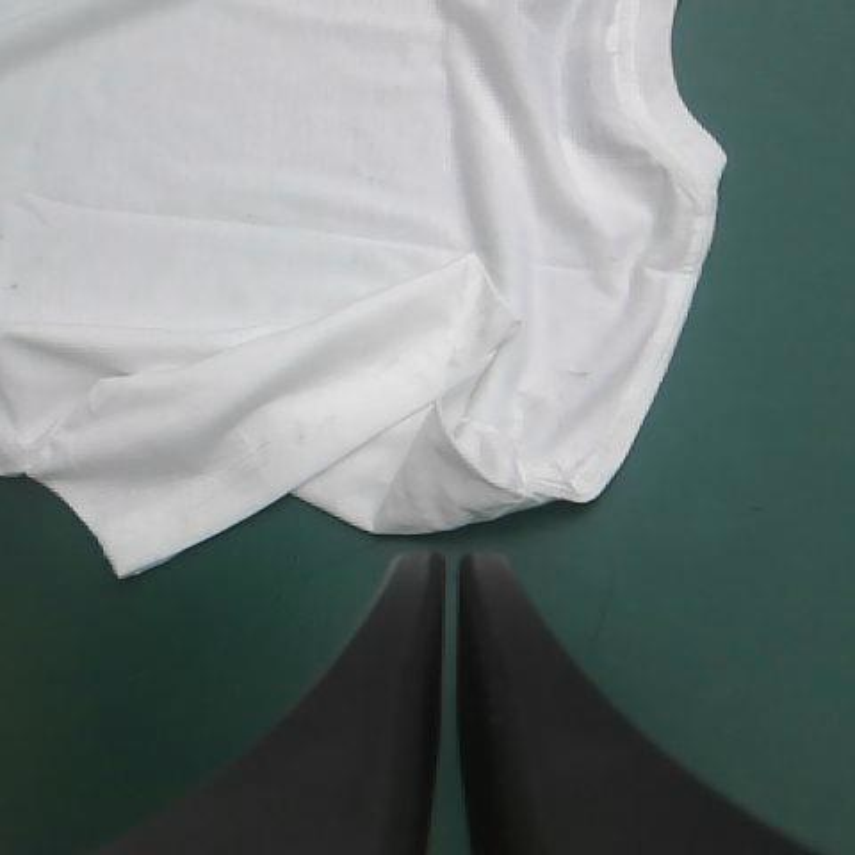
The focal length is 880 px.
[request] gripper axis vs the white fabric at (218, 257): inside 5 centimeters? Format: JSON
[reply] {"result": false}
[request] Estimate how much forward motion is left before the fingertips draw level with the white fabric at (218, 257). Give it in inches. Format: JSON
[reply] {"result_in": 10.8}
